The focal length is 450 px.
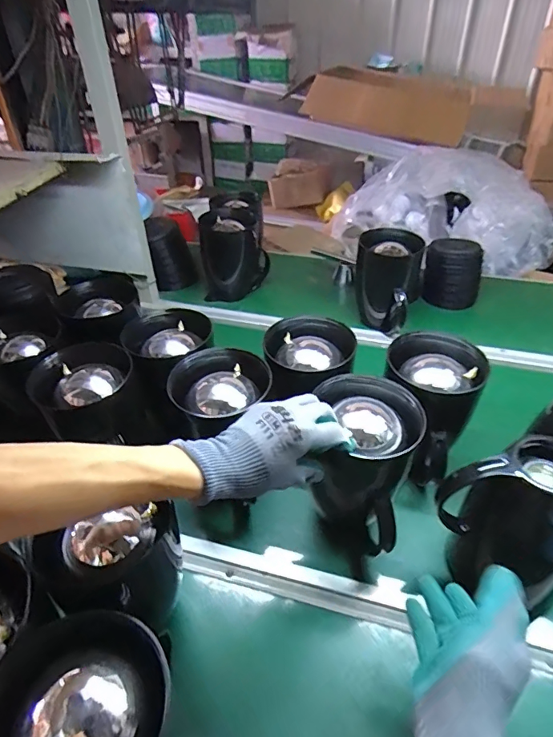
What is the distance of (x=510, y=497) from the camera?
1.571 feet

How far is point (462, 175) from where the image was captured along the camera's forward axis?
1.557 m

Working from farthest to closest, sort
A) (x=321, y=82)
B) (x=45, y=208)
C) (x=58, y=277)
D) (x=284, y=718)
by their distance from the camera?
1. (x=321, y=82)
2. (x=58, y=277)
3. (x=45, y=208)
4. (x=284, y=718)

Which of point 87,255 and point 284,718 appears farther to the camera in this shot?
point 87,255

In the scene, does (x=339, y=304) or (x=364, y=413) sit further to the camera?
(x=339, y=304)

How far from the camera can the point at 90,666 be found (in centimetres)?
33.8

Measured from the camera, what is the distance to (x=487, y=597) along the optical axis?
0.343 meters

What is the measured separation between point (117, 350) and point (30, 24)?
3.055 feet

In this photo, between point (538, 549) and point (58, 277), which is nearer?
point (538, 549)

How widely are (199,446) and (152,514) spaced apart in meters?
0.091

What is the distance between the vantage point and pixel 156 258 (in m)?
1.058

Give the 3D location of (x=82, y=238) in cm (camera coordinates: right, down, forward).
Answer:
(-45.9, -30.7, 106.2)

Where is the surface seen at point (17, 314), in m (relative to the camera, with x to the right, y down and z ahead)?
(-0.397, -0.083, 0.690)

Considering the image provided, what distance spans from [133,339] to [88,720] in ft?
1.568

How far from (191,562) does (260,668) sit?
13.7cm

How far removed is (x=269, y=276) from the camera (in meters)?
1.126

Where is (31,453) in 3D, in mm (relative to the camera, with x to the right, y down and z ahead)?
(-179, 62, 329)

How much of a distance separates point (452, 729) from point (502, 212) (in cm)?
158.2

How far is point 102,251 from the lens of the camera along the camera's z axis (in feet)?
3.689

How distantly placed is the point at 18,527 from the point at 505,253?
4.837 ft

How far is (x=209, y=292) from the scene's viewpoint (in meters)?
1.090

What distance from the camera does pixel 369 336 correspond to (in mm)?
932

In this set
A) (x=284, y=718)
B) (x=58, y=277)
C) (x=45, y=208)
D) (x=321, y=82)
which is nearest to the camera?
(x=284, y=718)
